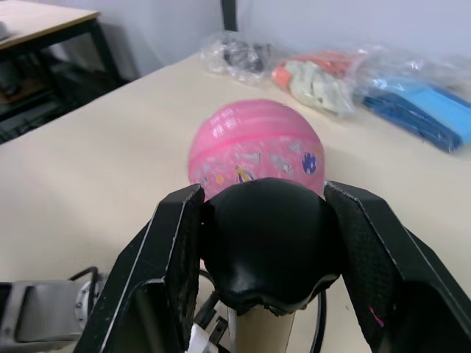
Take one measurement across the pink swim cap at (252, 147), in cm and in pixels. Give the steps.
True size ≈ 16.5 cm
Edge pixels: (190, 150), (321, 145)
Apparent size = sqrt((321 - 190)^2 + (150 - 145)^2) = 131 px
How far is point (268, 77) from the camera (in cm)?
70.5
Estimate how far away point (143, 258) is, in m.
0.061
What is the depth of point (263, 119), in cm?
32.7
